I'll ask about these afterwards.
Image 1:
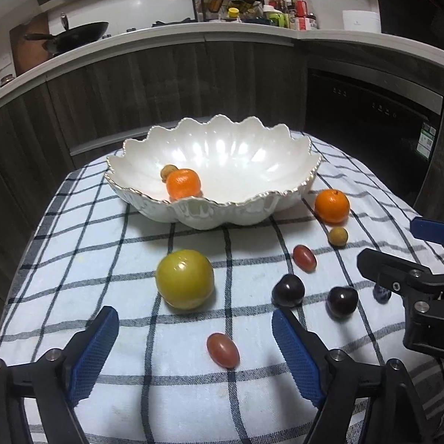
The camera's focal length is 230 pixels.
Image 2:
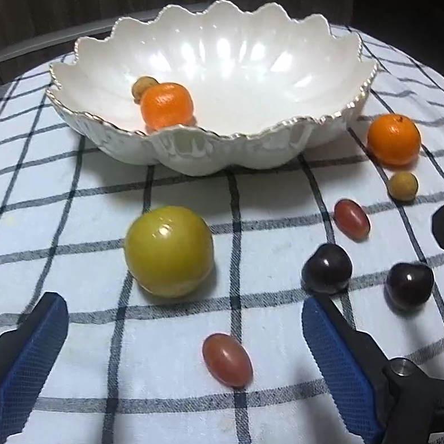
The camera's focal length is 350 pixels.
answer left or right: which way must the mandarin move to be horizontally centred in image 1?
left

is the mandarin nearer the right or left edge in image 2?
right

